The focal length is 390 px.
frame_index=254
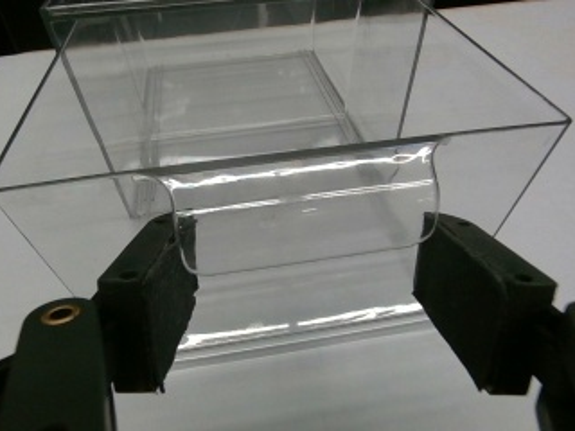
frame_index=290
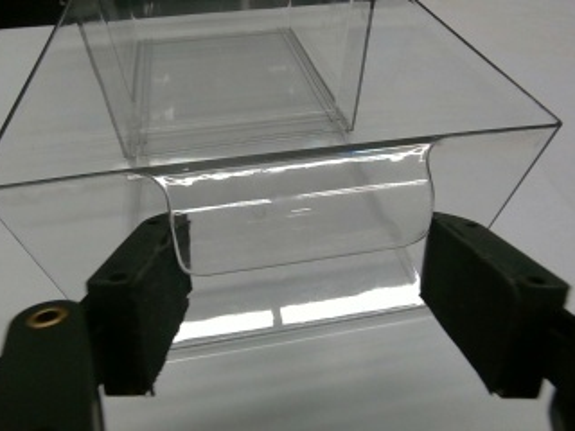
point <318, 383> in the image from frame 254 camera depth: 17.0 cm
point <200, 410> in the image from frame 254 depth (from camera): 16.2 cm
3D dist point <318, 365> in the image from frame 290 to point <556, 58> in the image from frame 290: 38.5 cm
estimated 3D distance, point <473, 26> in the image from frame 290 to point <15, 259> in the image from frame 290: 47.9 cm
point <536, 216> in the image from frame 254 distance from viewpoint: 23.2 cm
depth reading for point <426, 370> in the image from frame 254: 17.3 cm
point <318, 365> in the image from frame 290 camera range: 17.3 cm
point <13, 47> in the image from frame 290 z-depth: 39.3 cm
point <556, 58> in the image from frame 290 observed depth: 38.1 cm
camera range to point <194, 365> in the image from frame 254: 17.5 cm
